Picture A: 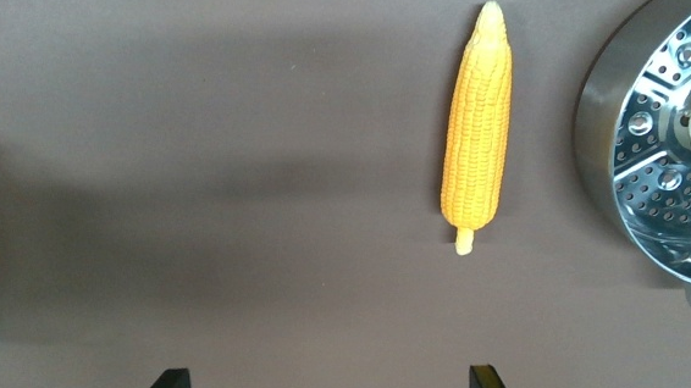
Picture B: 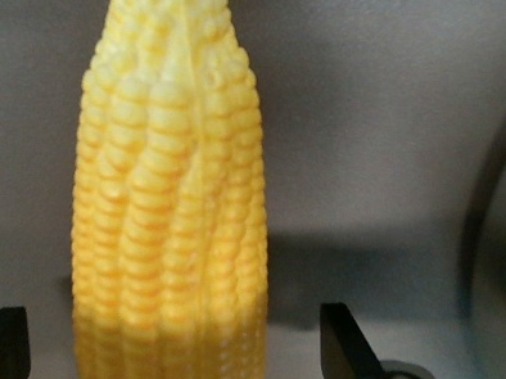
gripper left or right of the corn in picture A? left
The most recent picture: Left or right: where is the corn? left
